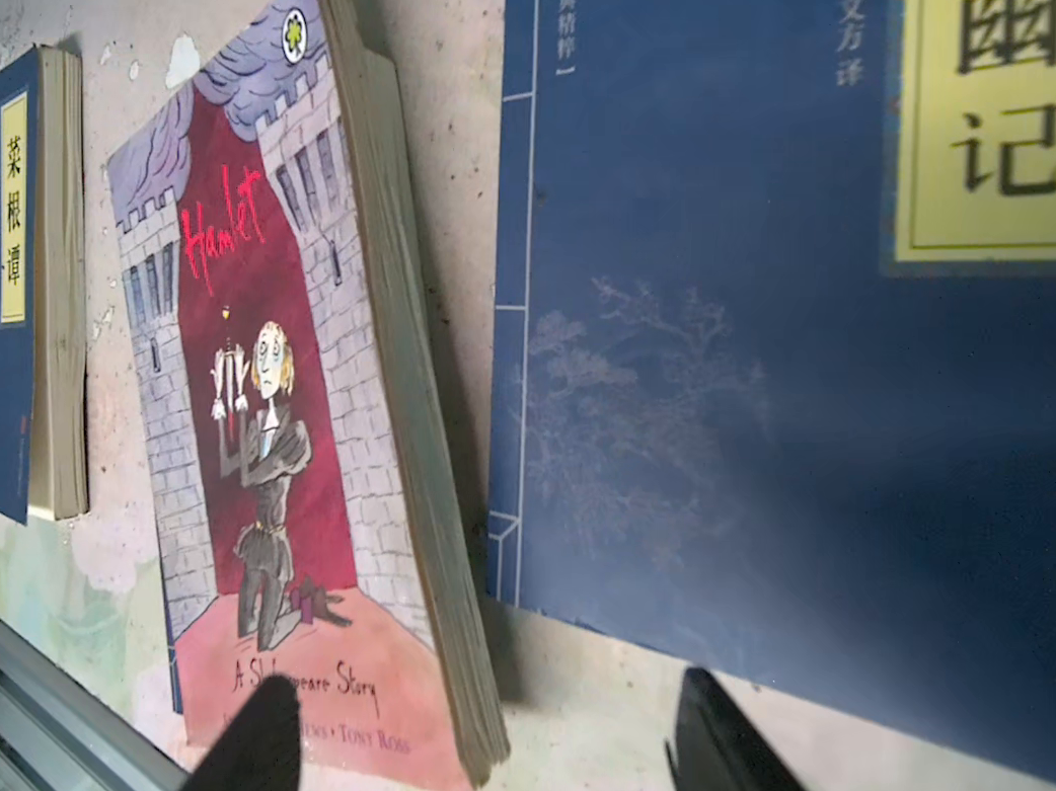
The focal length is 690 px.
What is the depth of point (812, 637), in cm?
13.1
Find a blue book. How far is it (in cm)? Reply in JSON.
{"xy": [9, 126], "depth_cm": 30.2}
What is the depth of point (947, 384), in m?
0.12
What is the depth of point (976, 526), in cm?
11.6
